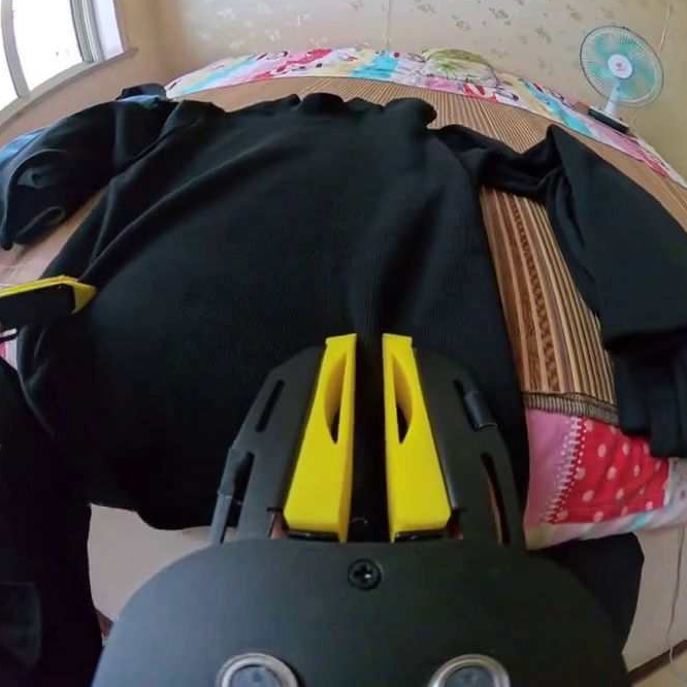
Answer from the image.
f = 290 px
Operator: Of the two, the spot at <543, 190> and the spot at <582, 463>, which is closest to the camera?
Robot: The nearer to the camera, of the spot at <543, 190> and the spot at <582, 463>, is the spot at <582, 463>.
Operator: Of the two, the spot at <574, 437> and the spot at <543, 204>, which is closest to the camera?
Robot: The nearer to the camera, of the spot at <574, 437> and the spot at <543, 204>, is the spot at <574, 437>.
Operator: Of the two, the spot at <560, 372> and the spot at <417, 461>, which is closest to the camera?
Robot: The nearer to the camera, of the spot at <560, 372> and the spot at <417, 461>, is the spot at <417, 461>.
Operator: camera to the spot at <530, 198> distance pls
Robot: The distance between the camera and the spot at <530, 198> comes out to 0.277 m.
Operator: Estimate the distance that separates the spot at <543, 190> and the spot at <582, 463>.
Robot: A straight line from the spot at <543, 190> to the spot at <582, 463> would be 0.299 m long.
